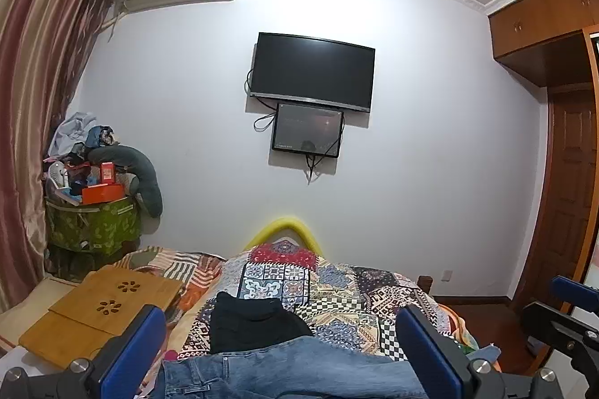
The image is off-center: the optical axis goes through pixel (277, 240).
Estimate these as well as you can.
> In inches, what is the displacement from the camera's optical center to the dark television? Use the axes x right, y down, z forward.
7.4, -36.6, 55.9
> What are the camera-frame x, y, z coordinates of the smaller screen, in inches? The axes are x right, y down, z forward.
6.5, -22.5, 59.6
